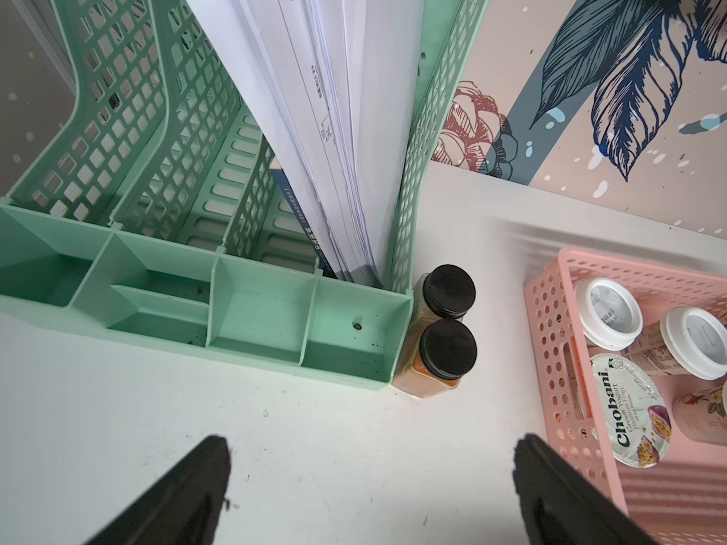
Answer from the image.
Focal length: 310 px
Question: How far to the left or right of where the gripper is pointing is the white-lidded jar @ [607, 304]? Reply in plain English.
Answer: Relative to the jaws, the side-to-side position of the white-lidded jar @ [607, 304] is 248 mm to the right.

Question: From the tips of the fingers, how far is it to the lid @ [634, 410]? Reply in plain English.
Answer: The gap between the jaw tips and the lid @ [634, 410] is about 336 mm.

Question: How far in front of the tool tip does the white-lidded jar @ [607, 304] sit along the tool axis, ignoring sideways offset? Reply in plain English.
Answer: The gripper's remaining advance to be level with the white-lidded jar @ [607, 304] is 215 mm.

